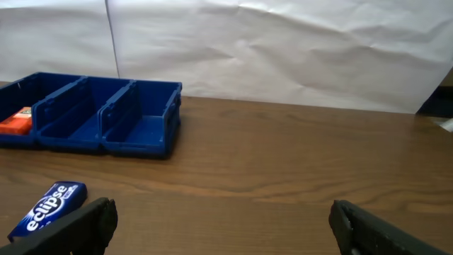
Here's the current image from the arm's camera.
If the image were flipped top to bottom before planning, on which side, right or left, would the orange box at [16, 125] appear?
Left.
From the middle of the image, which direction, right or left, should a sideways sweep go so that it meets the blue rectangular candy pack at [61, 200] on its way to the border?
Left.
